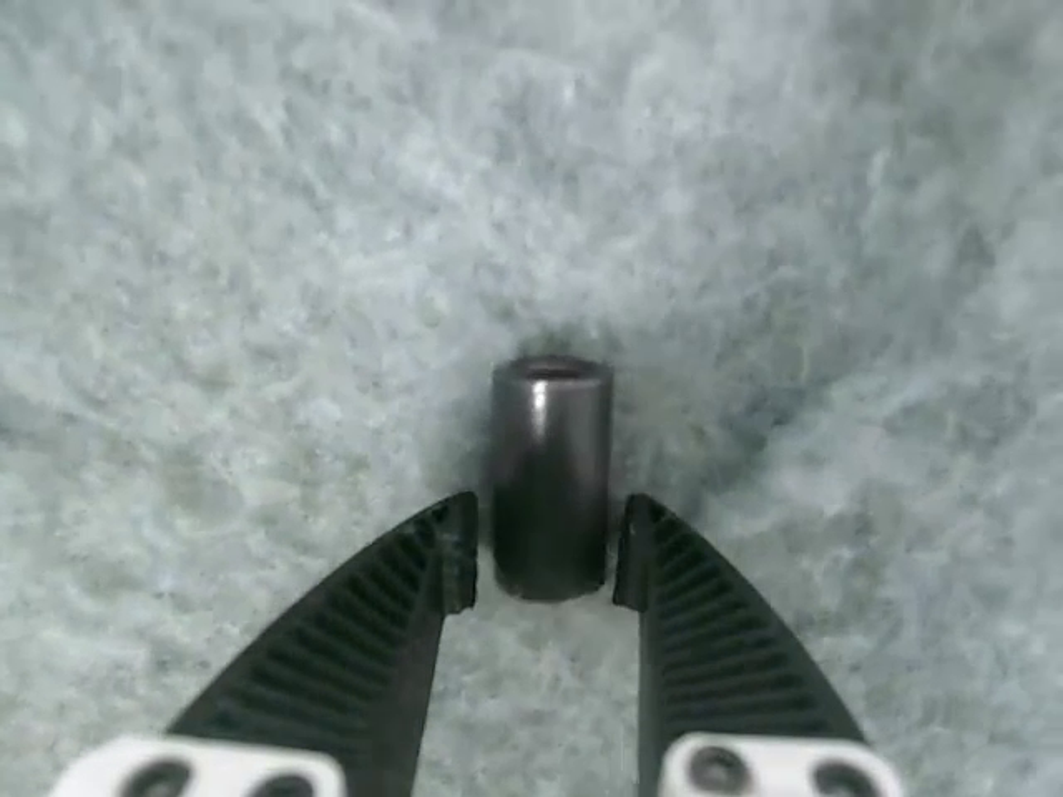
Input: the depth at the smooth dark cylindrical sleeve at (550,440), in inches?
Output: 4.2 in
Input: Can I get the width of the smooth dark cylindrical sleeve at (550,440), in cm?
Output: 1.8 cm
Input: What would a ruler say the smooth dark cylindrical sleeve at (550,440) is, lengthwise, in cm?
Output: 3.7 cm
